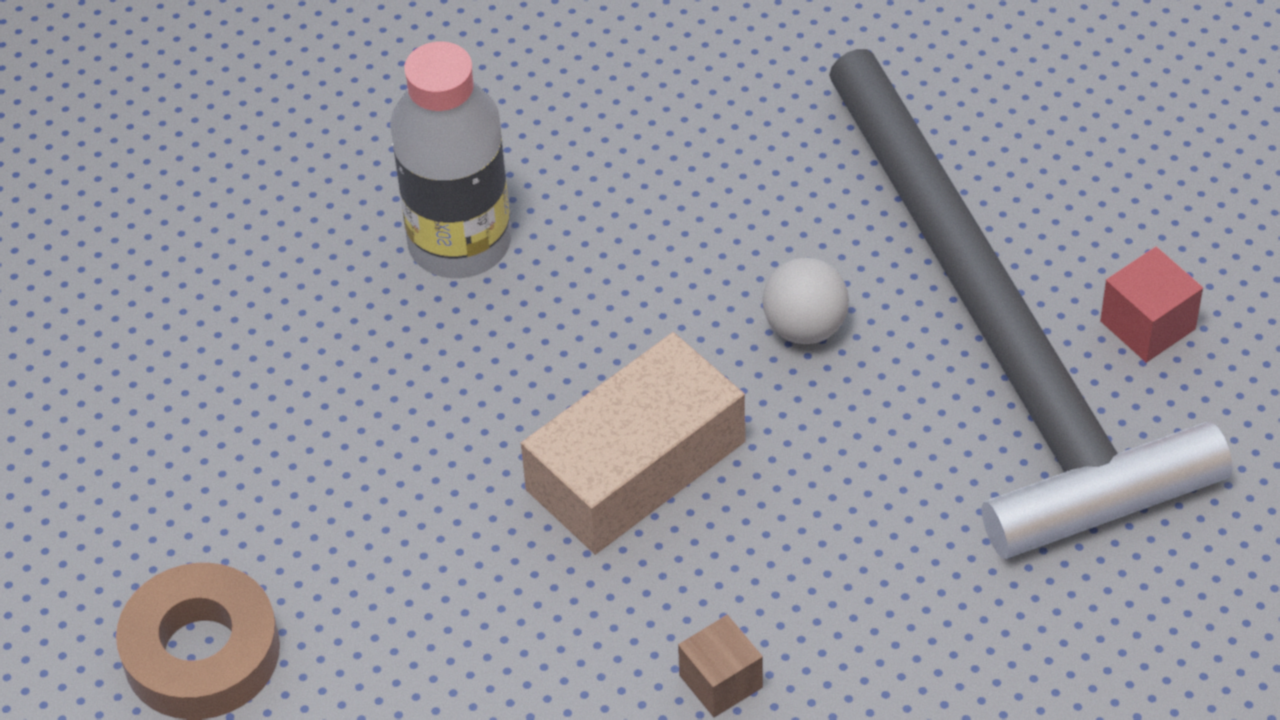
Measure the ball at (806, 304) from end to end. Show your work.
True size ≈ 3.9 cm
Endpoints: (806, 258), (806, 343)
Size in pixels = 343 − 258 = 85 px
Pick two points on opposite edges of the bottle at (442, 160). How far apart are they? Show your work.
True size ≈ 4.9 cm
Endpoints: (396, 167), (502, 153)
Size in pixels = √((502 − 396)² + (167 − 153)²) = 107 px
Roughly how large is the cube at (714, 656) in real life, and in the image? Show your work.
True size ≈ 3.6 cm
Endpoints: (699, 631), (742, 700)
Size in pixels = √((742 − 699)² + (700 − 631)²) = 81 px
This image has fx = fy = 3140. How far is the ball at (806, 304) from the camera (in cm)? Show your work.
Distance from the camera = focal length × true size ÷ size in pixels = 3140 × 3.9 ÷ 85 = 144.1 cm
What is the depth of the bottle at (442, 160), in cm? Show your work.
Distance from the camera = focal length × true size ÷ size in pixels = 3140 × 4.9 ÷ 107 = 143.8 cm
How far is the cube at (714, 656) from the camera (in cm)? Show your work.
Distance from the camera = focal length × true size ÷ size in pixels = 3140 × 3.6 ÷ 81 = 139.6 cm
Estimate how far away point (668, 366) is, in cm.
140.7
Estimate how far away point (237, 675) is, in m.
1.340
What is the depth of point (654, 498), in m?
1.399
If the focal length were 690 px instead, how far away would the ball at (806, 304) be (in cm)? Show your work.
Distance from the camera = focal length × true size ÷ size in pixels = 690 × 3.9 ÷ 85 = 31.7 cm
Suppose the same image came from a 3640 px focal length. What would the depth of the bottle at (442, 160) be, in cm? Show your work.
Distance from the camera = focal length × true size ÷ size in pixels = 3640 × 4.9 ÷ 107 = 166.7 cm
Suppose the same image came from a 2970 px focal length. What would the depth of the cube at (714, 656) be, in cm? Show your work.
Distance from the camera = focal length × true size ÷ size in pixels = 2970 × 3.6 ÷ 81 = 132.0 cm
